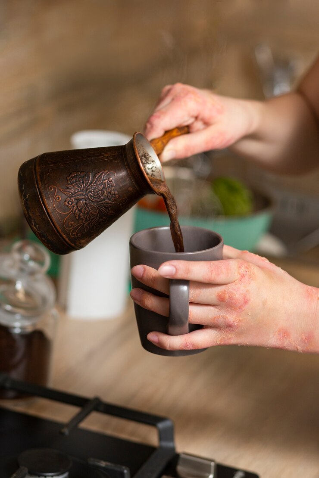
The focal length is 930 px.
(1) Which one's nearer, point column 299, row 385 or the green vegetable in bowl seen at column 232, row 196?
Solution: Point column 299, row 385
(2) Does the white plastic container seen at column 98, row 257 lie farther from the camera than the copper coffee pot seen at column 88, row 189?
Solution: Yes
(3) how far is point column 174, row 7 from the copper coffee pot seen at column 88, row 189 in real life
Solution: 114.8 centimetres
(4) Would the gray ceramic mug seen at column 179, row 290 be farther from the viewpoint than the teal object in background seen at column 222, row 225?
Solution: No
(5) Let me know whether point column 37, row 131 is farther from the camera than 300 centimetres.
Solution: No
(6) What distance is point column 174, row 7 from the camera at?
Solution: 186.1 centimetres
